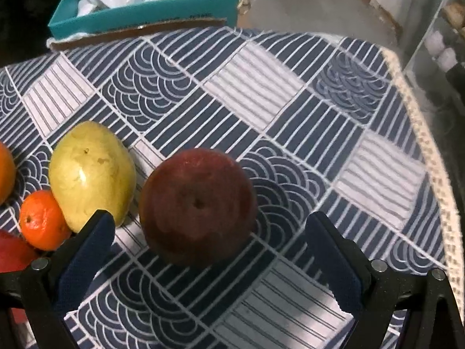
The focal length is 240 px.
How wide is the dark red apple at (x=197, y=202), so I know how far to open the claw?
6.5 centimeters
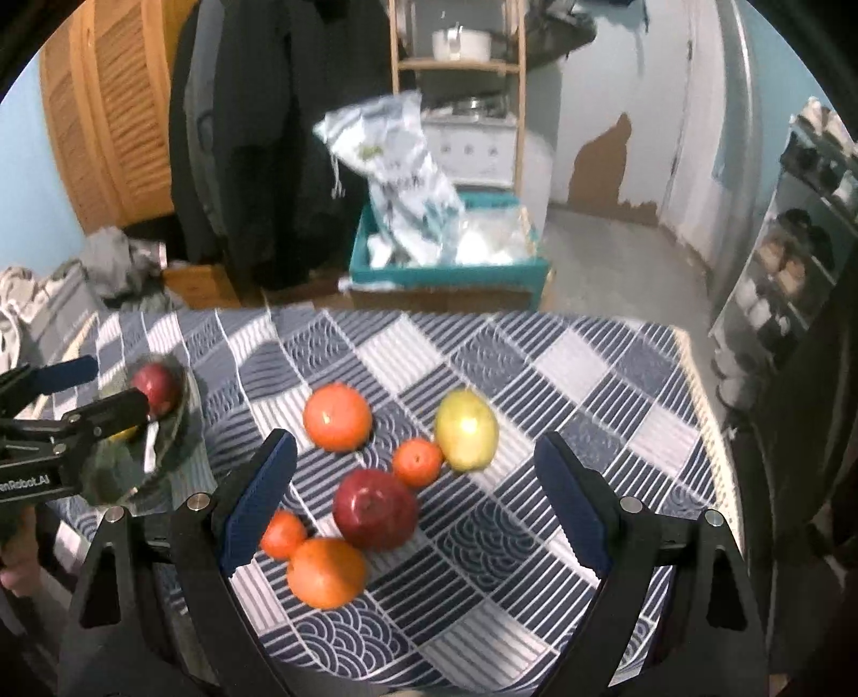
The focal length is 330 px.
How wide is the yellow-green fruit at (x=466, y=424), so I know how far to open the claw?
5.6 centimeters
